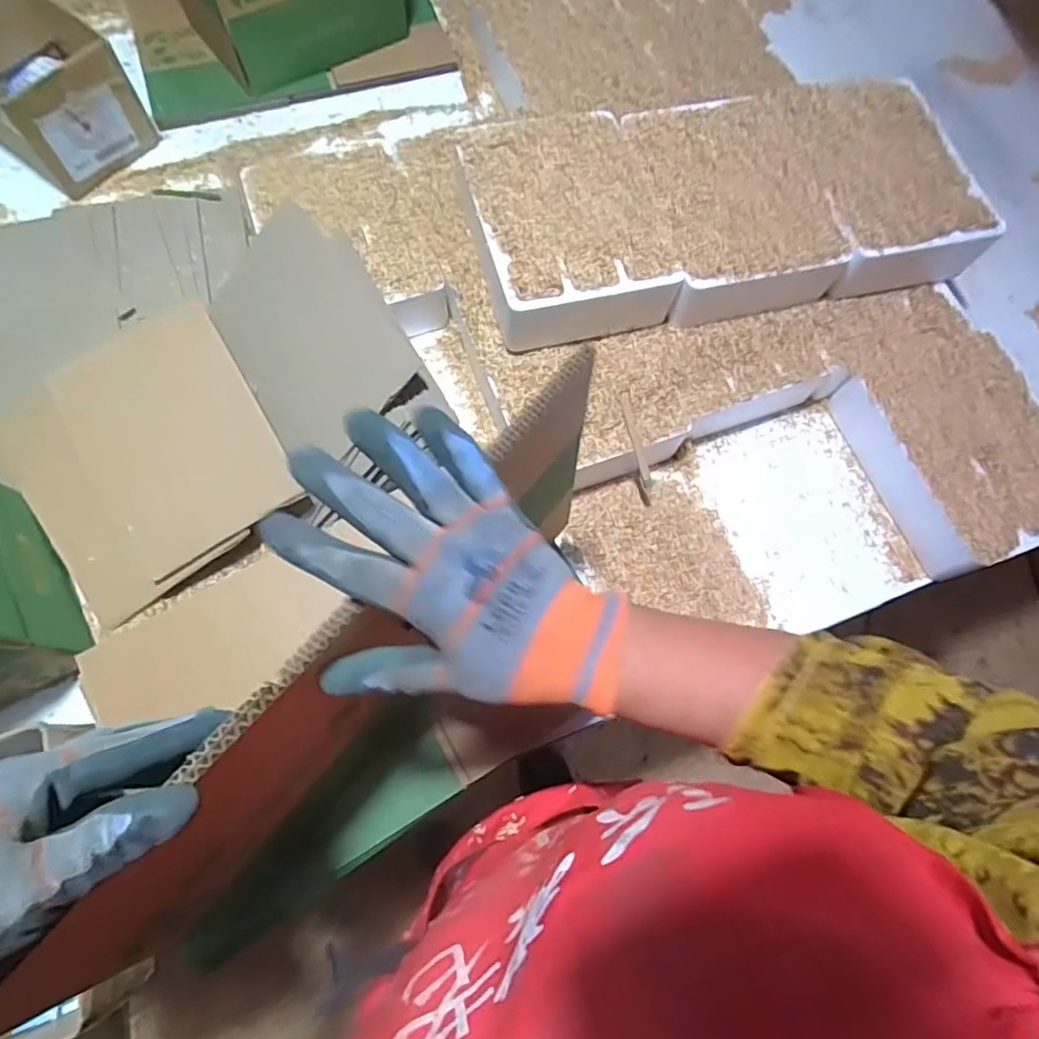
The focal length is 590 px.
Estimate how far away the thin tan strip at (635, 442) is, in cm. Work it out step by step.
Edge pixels: (625, 393), (647, 491)
Real size ≈ 10.5 cm
Size in pixels = √((647 - 625)² + (491 - 393)²) = 100 px
Depth = focal length · real size / size in pixels = 590 · 10.5 / 100 = 62.0 cm
